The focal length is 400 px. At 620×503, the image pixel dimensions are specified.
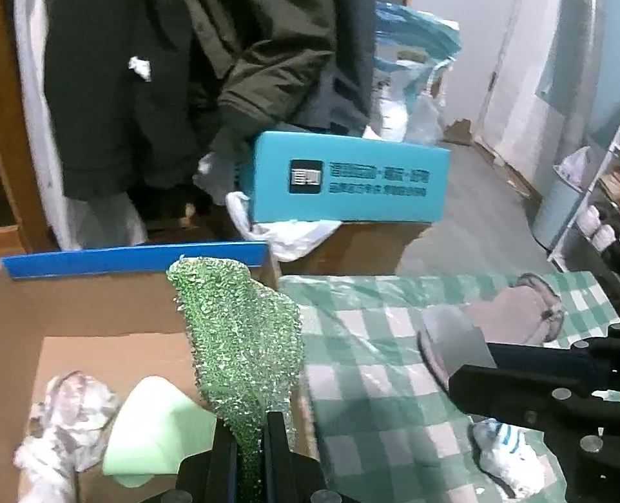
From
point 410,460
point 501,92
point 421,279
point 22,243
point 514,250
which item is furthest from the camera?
point 501,92

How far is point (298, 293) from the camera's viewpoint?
40.6cm

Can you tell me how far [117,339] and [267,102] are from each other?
35.8 cm

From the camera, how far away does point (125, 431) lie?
26.4 cm

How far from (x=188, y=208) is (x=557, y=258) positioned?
130.4cm

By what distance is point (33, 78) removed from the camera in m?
0.47

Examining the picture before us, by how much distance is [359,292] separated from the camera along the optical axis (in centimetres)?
43.1

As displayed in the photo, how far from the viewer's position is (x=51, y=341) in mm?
319

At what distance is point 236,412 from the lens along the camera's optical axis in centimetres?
10.2

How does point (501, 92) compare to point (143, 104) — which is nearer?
point (143, 104)

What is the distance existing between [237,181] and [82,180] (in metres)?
0.25

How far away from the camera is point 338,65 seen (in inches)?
22.48

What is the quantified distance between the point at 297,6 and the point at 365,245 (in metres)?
0.42

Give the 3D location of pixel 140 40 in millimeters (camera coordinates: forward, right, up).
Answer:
(478, -226, 319)

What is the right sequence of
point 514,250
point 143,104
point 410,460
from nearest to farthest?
point 410,460 < point 143,104 < point 514,250

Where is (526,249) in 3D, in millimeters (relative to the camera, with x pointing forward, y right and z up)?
(1335, 816, 40)

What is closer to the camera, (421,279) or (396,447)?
(396,447)

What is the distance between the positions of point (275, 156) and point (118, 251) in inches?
12.69

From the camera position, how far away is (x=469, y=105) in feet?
5.93

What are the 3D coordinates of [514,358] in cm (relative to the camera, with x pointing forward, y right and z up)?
(13.8, 8.2, -3.8)

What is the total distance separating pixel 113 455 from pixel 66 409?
0.05 metres

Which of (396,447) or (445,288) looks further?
(445,288)

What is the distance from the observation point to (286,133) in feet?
1.78
